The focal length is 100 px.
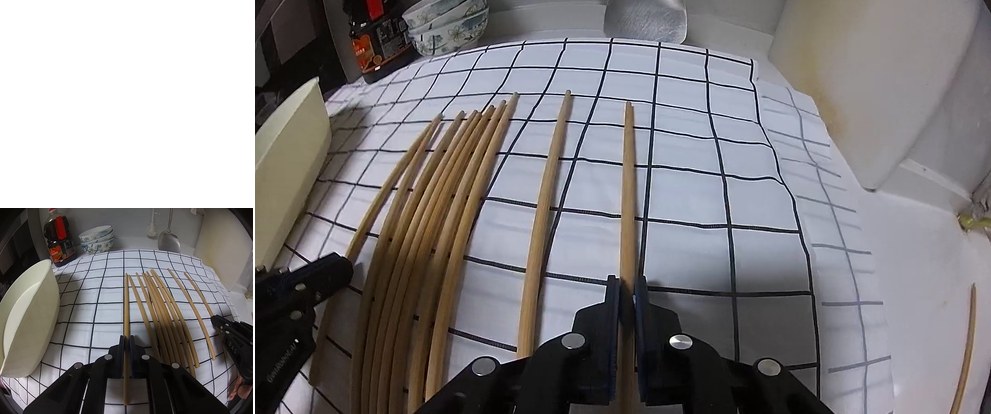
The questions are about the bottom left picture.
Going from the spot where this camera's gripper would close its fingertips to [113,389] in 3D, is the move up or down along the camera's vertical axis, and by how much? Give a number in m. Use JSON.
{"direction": "down", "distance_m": 0.059}

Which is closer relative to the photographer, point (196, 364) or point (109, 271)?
point (196, 364)

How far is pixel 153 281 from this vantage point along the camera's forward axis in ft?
0.653

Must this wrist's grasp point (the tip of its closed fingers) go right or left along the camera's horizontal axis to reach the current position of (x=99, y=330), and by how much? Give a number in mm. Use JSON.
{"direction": "left", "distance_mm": 40}

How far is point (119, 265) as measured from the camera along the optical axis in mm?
233

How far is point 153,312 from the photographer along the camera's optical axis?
15.1 centimetres

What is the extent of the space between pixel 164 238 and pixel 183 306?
260 millimetres

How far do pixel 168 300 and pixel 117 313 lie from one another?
0.093 metres

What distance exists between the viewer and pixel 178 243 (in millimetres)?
251

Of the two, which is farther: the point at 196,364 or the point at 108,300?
the point at 108,300

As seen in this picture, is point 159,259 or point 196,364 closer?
point 196,364

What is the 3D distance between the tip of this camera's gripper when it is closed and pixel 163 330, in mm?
56

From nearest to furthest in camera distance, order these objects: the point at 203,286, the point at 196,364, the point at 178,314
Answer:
the point at 196,364
the point at 178,314
the point at 203,286

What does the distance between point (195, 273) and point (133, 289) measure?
0.730ft

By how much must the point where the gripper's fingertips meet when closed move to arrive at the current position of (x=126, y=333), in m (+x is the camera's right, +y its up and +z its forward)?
(0.000, 0.008, 0.004)

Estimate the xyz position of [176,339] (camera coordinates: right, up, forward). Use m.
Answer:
(0.073, -0.038, 0.126)

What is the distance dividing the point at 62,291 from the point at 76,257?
0.677 feet

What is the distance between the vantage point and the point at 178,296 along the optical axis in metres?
0.175

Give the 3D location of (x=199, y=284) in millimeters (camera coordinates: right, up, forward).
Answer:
(197, 80, 199)

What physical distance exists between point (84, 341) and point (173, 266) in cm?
29.0

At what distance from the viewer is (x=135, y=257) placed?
0.243m

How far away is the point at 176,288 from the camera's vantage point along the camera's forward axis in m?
0.187

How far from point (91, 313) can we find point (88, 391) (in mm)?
128

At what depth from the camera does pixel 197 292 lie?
0.596 feet

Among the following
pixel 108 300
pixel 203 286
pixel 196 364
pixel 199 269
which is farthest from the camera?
pixel 199 269

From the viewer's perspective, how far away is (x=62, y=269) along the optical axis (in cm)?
24.3

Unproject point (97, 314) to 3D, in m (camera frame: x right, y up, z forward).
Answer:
(-0.048, -0.001, 0.154)
